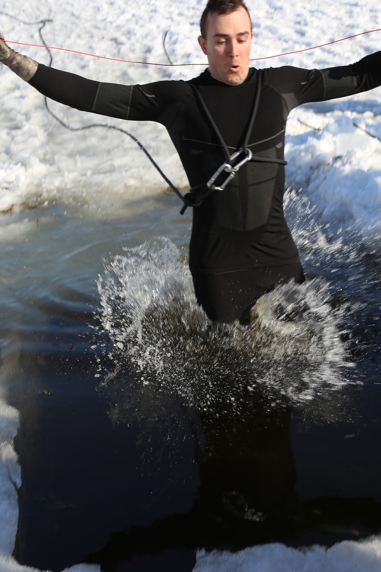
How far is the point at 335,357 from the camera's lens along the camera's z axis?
3.13 meters

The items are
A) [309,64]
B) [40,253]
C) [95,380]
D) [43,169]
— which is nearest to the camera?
[95,380]

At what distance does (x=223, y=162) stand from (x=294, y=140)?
2.78 meters

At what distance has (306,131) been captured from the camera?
18.6ft

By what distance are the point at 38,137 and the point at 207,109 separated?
4.12 m

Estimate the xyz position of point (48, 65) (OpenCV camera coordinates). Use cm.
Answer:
(-194, -302, 858)

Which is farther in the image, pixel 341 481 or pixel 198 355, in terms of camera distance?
pixel 198 355

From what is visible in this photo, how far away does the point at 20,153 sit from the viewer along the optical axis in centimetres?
621

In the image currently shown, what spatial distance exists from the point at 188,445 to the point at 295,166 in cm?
308

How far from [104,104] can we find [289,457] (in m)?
1.80

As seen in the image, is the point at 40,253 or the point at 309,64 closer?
the point at 40,253

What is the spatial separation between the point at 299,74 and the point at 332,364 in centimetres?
144

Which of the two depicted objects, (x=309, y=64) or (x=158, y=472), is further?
(x=309, y=64)

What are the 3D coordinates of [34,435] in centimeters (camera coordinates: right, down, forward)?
(-70, 67, 286)

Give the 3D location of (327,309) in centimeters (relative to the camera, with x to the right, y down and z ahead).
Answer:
(78, 13, 352)

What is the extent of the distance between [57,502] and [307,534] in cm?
97

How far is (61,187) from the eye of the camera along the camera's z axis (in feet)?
18.5

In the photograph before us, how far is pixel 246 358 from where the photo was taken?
10.6 ft

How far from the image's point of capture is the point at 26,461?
2.70 metres

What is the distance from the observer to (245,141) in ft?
9.47

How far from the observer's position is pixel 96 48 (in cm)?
887

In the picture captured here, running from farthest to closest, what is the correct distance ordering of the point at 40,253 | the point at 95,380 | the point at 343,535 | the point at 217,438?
1. the point at 40,253
2. the point at 95,380
3. the point at 217,438
4. the point at 343,535

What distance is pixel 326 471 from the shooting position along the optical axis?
2473 mm
